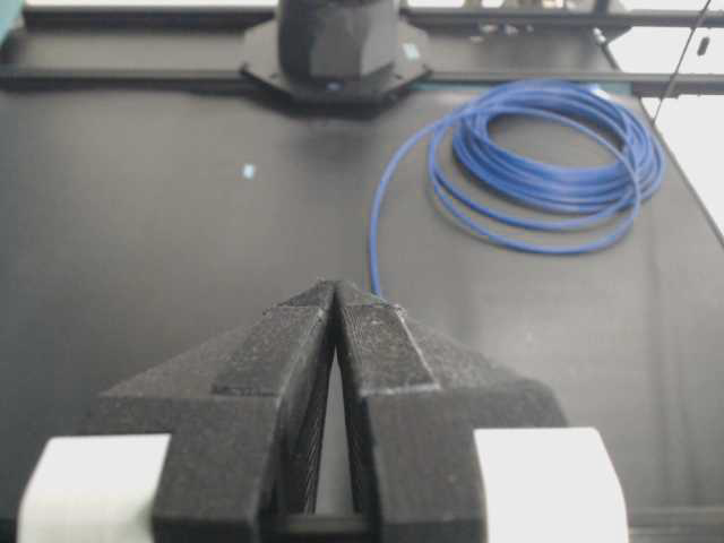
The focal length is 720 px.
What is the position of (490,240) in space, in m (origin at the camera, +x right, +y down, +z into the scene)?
(0.092, -0.017, 0.471)

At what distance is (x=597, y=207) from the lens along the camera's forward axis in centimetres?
49.1

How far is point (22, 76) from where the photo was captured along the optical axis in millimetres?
616

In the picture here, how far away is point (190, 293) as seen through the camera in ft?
1.379

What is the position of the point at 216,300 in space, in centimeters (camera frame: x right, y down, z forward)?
(-7.7, 1.9, 41.6)

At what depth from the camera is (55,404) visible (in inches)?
14.02

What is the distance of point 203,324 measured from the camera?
0.401m

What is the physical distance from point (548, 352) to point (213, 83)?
37.9 centimetres

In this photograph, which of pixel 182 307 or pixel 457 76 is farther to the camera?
pixel 457 76

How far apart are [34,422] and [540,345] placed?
0.868ft

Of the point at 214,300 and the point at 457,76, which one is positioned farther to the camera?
the point at 457,76

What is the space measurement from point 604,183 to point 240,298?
266 mm

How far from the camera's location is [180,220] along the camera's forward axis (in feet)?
1.561

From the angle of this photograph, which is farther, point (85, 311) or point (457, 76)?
point (457, 76)

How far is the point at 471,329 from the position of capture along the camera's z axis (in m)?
0.406

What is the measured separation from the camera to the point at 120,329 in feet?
1.301
